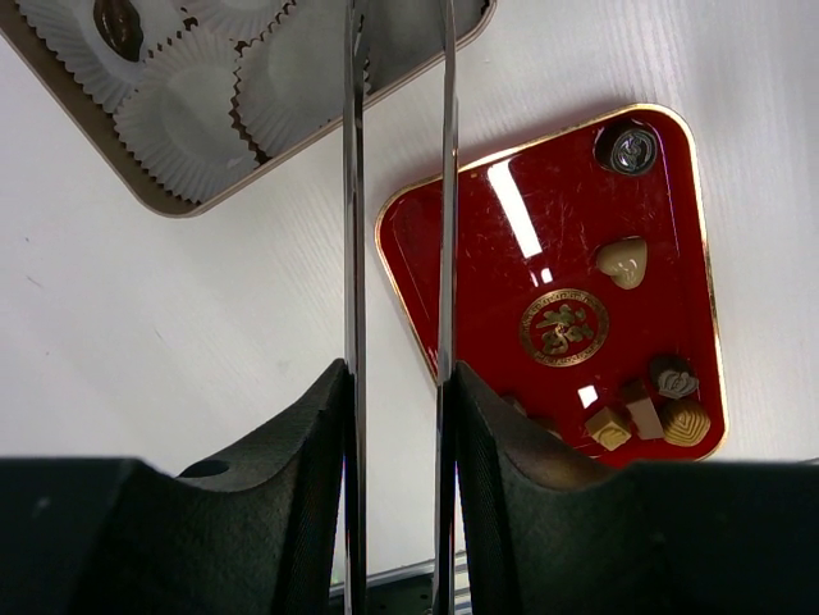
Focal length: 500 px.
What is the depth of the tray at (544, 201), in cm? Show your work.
Actual size ≈ 14.2 cm
Edges: (456, 304), (710, 277)
Size in the image = √((710 - 456)² + (304 - 277)²) = 255 px
Distance from the camera = focal length × actual size / size in the image = 500 × 14.2 / 255 = 27.8 cm
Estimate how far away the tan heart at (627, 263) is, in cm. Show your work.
Actual size ≈ 2.7 cm
Edges: (596, 263), (646, 263)
Size in the image = 646 - 596 = 50 px
Distance from the camera = focal length × actual size / size in the image = 500 × 2.7 / 50 = 27.0 cm
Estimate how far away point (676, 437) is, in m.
0.323
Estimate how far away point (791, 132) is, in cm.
25.6
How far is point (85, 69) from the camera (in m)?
0.234
